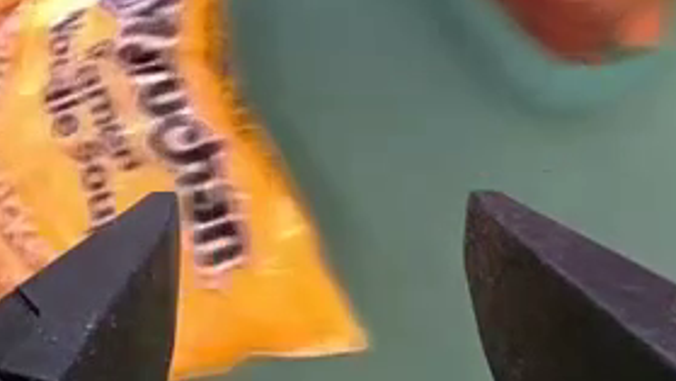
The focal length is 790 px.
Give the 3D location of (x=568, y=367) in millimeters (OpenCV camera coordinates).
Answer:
(23, 17, 83)

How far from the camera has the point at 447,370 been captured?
21.4cm

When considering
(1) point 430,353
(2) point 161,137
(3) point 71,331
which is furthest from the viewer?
(1) point 430,353

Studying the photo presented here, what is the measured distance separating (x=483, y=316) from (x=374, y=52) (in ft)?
0.463

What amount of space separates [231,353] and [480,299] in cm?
9.1

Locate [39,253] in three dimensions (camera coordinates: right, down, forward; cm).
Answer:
(-7.2, 1.5, 18.7)

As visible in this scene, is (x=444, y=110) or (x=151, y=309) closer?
(x=151, y=309)

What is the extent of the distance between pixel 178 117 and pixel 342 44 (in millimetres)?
68

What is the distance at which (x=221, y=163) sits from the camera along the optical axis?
18.4cm

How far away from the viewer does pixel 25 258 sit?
0.188 meters

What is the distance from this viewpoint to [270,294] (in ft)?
0.588

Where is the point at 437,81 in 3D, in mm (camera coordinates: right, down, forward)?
(28, -32, 228)

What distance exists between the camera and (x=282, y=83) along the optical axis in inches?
9.22

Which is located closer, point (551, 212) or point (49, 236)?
point (49, 236)

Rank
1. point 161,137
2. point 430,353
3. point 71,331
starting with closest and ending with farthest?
point 71,331, point 161,137, point 430,353

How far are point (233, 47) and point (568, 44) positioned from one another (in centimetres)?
9.9

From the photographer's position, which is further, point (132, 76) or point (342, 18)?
point (342, 18)

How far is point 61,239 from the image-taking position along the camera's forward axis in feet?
0.612

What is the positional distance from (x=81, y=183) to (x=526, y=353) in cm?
12.8

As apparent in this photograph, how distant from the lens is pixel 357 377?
8.53 inches

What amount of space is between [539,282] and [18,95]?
0.152m

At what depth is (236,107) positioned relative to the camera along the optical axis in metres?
0.194

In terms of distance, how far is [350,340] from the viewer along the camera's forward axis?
0.187 m
